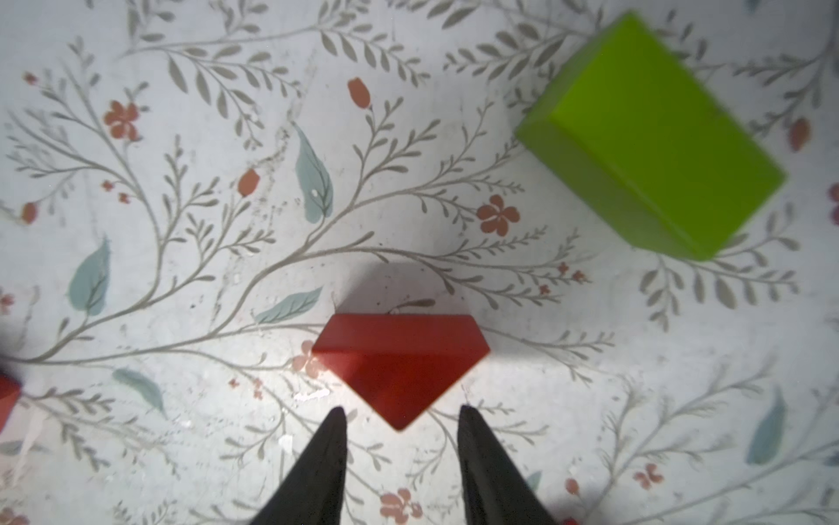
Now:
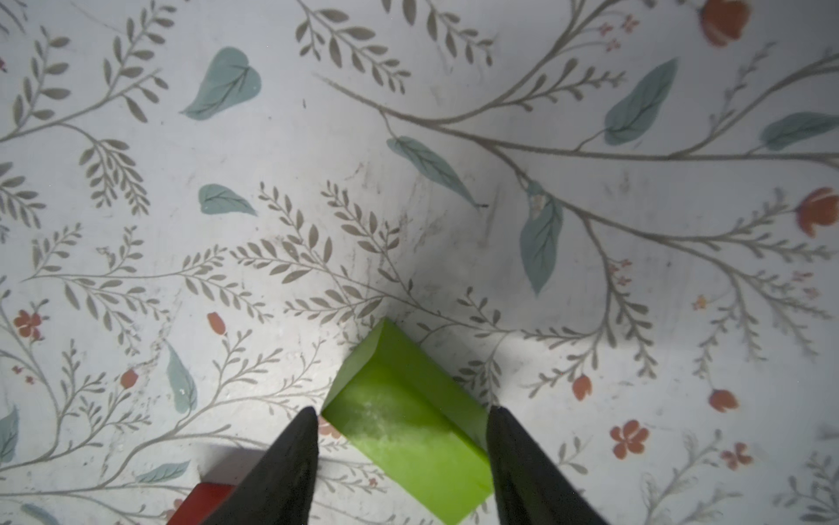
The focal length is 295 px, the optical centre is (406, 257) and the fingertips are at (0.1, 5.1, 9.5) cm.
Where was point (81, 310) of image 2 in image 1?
[189, 93]
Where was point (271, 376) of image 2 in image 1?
[425, 160]
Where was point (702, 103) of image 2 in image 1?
out of view
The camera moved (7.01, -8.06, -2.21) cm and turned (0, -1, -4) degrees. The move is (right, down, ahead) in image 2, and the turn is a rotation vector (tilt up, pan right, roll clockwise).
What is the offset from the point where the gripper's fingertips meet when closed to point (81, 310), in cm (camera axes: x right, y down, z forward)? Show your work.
Same point in image 1: (189, 93)
Lens distortion: small
Corrected for the turn = (189, 93) rotated by (0, 1, 4) degrees = (209, 81)
Disparity in y = 81 - 310 = -229 px
Pixels from centre = 81 - 257 = -176 px
Depth = (focal length × move down - pixels from centre × move ahead) / disparity = (295 × (-8.06) - (-176) × (-2.21)) / (-229) = (-2377.7 - 388.96) / (-229) = -2766.66 / (-229) = 12.1 cm
Right of the camera = (x - centre x) × depth / focal length = (81 - 406) × 12.1 / 295 = -13.3 cm
Down from the camera = (y - centre y) × depth / focal length = (310 - 257) × 12.1 / 295 = 2.2 cm
Offset = (right, down, depth) - fingertips = (-13.3, 2.2, 12.1) - (0.1, 5.1, 9.5) = (-13.4, -2.9, 2.6) cm
Would the fingertips close on that exact spot? no
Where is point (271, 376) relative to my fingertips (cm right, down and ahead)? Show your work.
Same point in image 1: (425, 160)
Lens distortion: small
Corrected for the turn = (425, 160) rotated by (0, 1, 4) degrees = (437, 162)
Disparity in y = 162 - 376 = -214 px
Pixels from centre = 162 - 257 = -95 px
Depth = (focal length × move down - pixels from centre × move ahead) / disparity = (295 × (-8.06) - (-95) × (-2.21)) / (-214) = (-2377.7 - 209.95) / (-214) = -2587.65 / (-214) = 12.1 cm
Right of the camera ≈ -5.6 cm
Down from the camera ≈ 4.6 cm
Offset = (right, down, depth) - fingertips = (-5.6, 4.6, 12.1) - (0.1, 5.1, 9.5) = (-5.7, -0.5, 2.6) cm
Would the fingertips close on that exact spot? no
